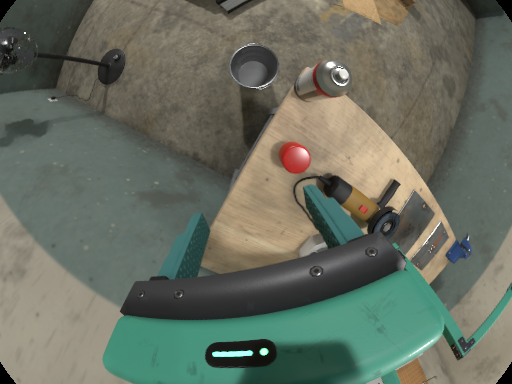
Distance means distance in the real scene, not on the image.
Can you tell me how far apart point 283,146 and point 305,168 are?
0.07 m

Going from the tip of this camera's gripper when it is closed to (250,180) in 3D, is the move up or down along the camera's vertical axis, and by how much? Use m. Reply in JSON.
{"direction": "up", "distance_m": 0.043}

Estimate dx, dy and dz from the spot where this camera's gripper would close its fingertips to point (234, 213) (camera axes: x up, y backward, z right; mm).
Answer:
(-42, -331, -55)

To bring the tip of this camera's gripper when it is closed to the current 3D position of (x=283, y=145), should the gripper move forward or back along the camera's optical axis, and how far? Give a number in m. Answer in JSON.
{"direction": "forward", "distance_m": 0.257}

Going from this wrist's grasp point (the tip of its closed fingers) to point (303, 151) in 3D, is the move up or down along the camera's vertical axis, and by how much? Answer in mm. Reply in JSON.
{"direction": "up", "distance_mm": 99}

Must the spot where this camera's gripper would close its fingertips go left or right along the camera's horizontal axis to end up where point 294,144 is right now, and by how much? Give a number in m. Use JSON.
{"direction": "right", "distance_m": 0.082}

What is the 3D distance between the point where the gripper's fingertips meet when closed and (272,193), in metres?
0.32

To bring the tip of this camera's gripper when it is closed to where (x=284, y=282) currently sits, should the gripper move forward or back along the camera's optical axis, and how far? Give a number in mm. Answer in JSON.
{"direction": "back", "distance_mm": 98}

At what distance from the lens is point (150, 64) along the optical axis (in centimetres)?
100.0

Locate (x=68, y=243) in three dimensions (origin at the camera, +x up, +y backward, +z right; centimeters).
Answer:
(-14.4, -31.1, -52.3)

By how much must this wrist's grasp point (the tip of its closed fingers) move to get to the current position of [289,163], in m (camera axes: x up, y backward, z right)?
(0.075, -0.229, 0.072)

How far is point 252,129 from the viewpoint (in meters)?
1.25

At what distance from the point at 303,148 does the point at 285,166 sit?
0.05 m

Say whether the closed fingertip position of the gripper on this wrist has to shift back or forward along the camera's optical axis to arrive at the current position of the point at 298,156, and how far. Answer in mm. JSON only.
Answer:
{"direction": "forward", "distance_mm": 223}

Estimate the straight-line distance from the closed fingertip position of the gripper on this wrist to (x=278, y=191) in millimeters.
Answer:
316

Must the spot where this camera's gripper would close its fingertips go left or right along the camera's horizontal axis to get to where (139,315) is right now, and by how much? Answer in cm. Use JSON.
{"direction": "left", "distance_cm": 4.3}

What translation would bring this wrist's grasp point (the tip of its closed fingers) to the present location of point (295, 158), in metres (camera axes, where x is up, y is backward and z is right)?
(0.085, -0.225, 0.084)

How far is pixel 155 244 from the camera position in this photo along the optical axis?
0.53 meters

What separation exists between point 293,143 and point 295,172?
6.3 centimetres

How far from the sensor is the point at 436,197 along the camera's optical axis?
128.3cm
